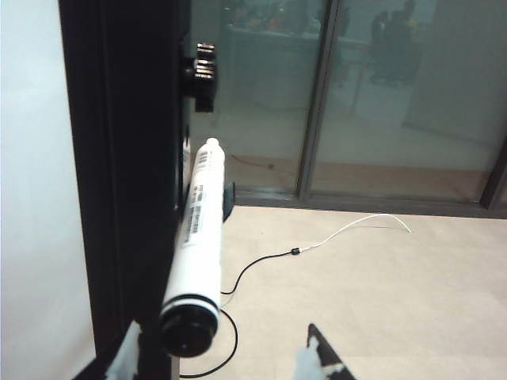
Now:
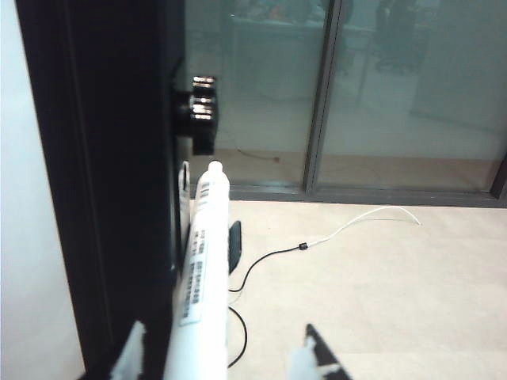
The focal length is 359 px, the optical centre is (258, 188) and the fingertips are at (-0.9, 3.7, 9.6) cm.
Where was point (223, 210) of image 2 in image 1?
[219, 172]
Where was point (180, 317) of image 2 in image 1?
[182, 243]
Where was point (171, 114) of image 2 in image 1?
[179, 75]
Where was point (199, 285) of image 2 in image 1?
[197, 221]
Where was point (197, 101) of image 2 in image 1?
[200, 63]
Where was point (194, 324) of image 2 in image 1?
[193, 246]
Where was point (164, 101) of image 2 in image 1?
[174, 60]
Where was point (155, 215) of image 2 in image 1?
[163, 160]
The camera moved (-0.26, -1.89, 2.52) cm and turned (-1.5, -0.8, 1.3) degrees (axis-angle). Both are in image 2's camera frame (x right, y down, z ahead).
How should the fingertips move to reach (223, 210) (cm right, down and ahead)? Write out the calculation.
Match in image 1: (219, 172)
Lens distortion: small
Corrected for the turn = (219, 172) rotated by (1.5, 0.8, -1.3) degrees = (224, 163)
Parallax in y = 163 - 210 = -47 px
Pixels from centre = 163 - 188 = -25 px
Depth = (focal length * move down - pixels from centre * move ahead) / parallax = (359 * (-1.89) - (-25) * 2.52) / (-47) = (-678.51 - (-63)) / (-47) = -615.51 / (-47) = 13.1 cm
Right of the camera = (x - centre x) * depth / focal length = (223 - 258) * 13.1 / 359 = -1.3 cm
Down from the camera = (y - centre y) * depth / focal length = (210 - 188) * 13.1 / 359 = 0.8 cm
Offset = (right, down, depth) - fingertips = (-1.3, 0.8, 13.1) - (-0.9, 3.7, 9.6) = (-0.4, -2.9, 3.5) cm
Between the fingers? no
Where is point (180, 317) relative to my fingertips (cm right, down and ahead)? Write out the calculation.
Match in image 1: (182, 243)
Lens distortion: small
Corrected for the turn = (182, 243) rotated by (1.5, 0.8, -1.3) degrees = (189, 235)
Parallax in y = 235 - 317 = -82 px
Pixels from centre = 235 - 188 = 47 px
Depth = (focal length * move down - pixels from centre * move ahead) / parallax = (359 * (-1.89) - 47 * 2.52) / (-82) = (-678.51 - 118.44) / (-82) = -796.95 / (-82) = 9.7 cm
Right of the camera = (x - centre x) * depth / focal length = (180 - 258) * 9.7 / 359 = -2.1 cm
Down from the camera = (y - centre y) * depth / focal length = (317 - 188) * 9.7 / 359 = 3.5 cm
Offset = (right, down, depth) - fingertips = (-2.1, 3.5, 9.7) - (-0.9, 3.7, 9.6) = (-1.2, -0.2, 0.1) cm
Between the fingers? yes
